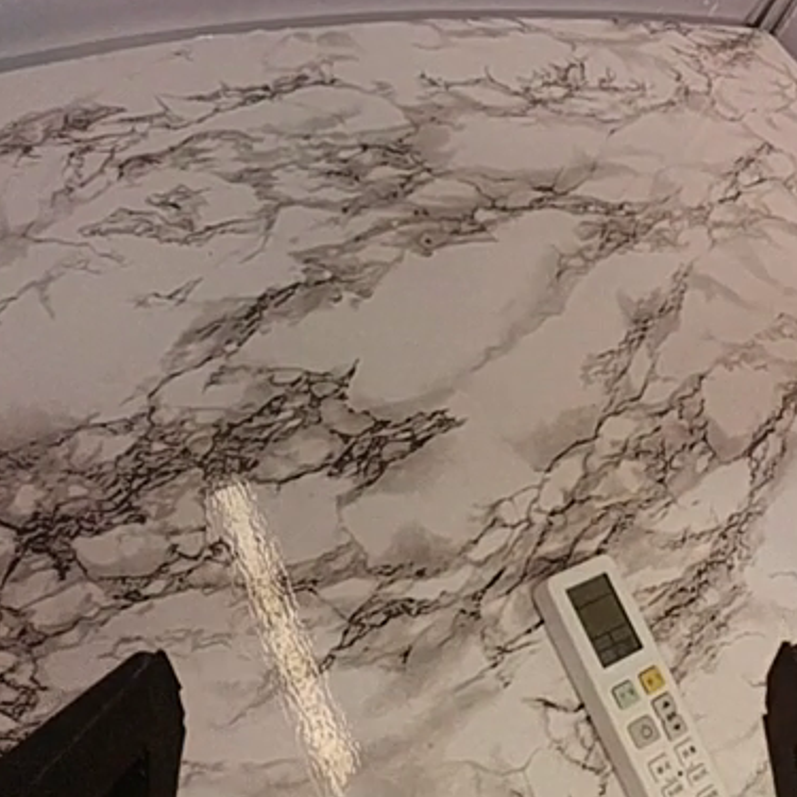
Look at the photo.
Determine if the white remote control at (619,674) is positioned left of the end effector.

No

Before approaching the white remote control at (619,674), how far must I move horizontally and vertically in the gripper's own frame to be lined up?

6.2 centimetres right, 15.3 centimetres down

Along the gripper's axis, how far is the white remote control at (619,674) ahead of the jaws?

12.3 centimetres

